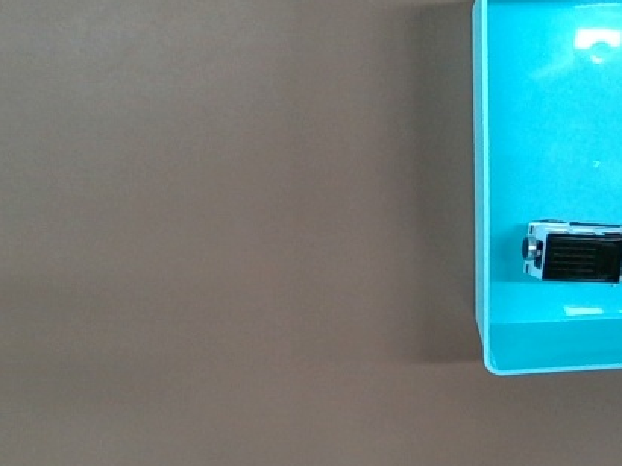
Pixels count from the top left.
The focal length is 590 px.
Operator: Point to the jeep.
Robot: (593, 254)
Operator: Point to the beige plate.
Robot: Beige plate not found.
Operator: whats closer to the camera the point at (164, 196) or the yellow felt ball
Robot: Not in this picture.
